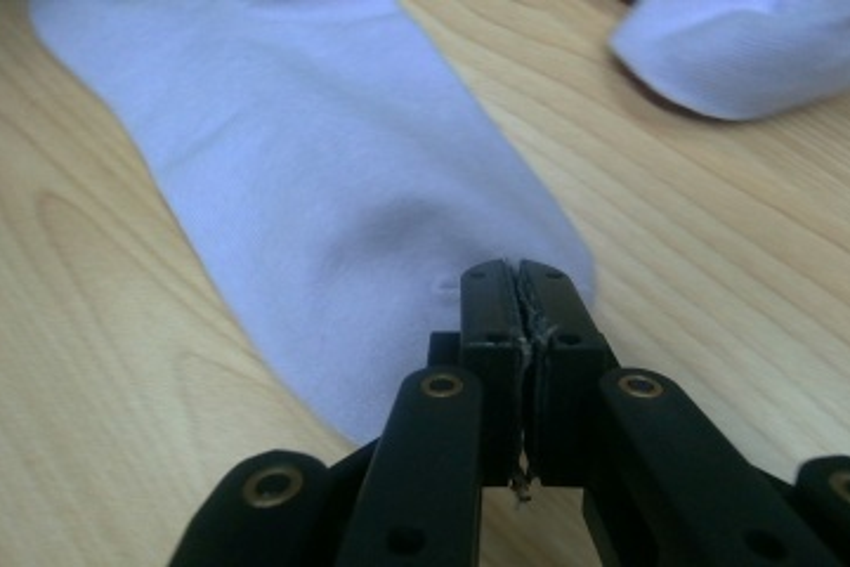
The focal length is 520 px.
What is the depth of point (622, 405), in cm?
6.4
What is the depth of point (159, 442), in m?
0.11
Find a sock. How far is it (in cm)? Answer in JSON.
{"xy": [348, 183], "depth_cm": 10.4}
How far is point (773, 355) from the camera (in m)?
0.11
